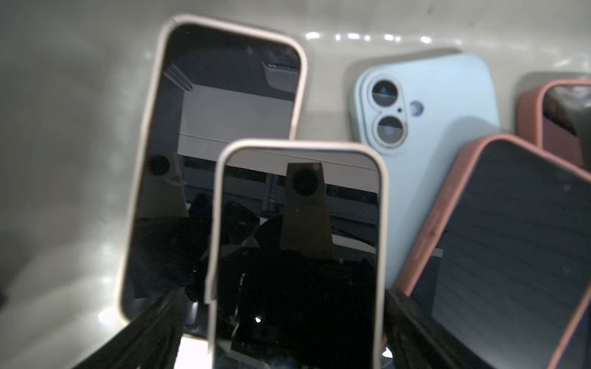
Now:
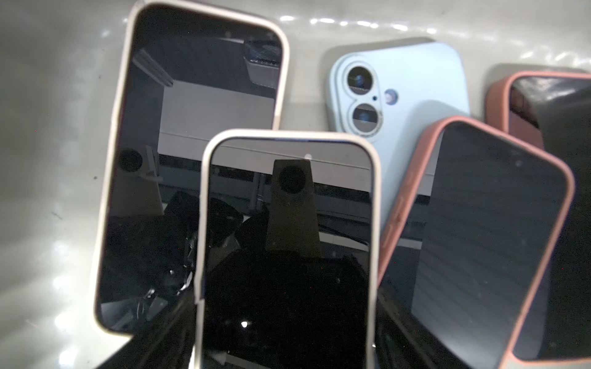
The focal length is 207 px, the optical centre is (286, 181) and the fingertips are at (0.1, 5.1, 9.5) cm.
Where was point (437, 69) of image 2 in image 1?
[464, 80]
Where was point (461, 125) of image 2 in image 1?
[503, 143]
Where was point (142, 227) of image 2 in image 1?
[169, 228]
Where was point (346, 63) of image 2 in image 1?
[371, 76]
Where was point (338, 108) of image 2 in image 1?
[362, 120]
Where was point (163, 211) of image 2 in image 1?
[188, 212]
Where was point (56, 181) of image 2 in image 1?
[103, 189]
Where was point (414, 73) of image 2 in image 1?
[440, 85]
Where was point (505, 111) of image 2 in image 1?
[539, 121]
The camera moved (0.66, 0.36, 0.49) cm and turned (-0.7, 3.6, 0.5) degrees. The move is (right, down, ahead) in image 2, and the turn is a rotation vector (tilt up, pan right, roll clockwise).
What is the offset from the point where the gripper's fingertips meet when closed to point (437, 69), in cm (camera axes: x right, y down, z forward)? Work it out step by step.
Match in image 1: (464, 80)
Lens distortion: small
Corrected for the turn = (464, 80) rotated by (0.7, -3.6, -0.5) degrees = (443, 81)
Disparity in y = 81 - 69 = 12 px
Pixels from centre = 81 - 181 = -100 px
Depth = (focal length × move down - pixels from centre × move ahead) / disparity = (207 × 0.36 - (-100) × 0.49) / 12 = (74.52 - (-49)) / 12 = 123.52 / 12 = 10.3 cm
Right of the camera ≈ 7.5 cm
Down from the camera ≈ -5.2 cm
Offset = (right, down, depth) - fingertips = (7.5, -5.2, 10.3) - (0.1, 5.1, 9.5) = (7.4, -10.3, 0.8) cm
Between the fingers? no
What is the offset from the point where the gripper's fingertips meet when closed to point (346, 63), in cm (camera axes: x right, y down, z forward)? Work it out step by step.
Match in image 1: (371, 76)
Lens distortion: small, but non-square pixels can throw off triangulation
Depth by eye ≈ 10.7 cm
Right of the camera ≈ 3.1 cm
Down from the camera ≈ -5.7 cm
Offset = (right, down, depth) - fingertips = (3.1, -5.7, 10.7) - (0.1, 5.1, 9.5) = (3.0, -10.8, 1.2) cm
Between the fingers? no
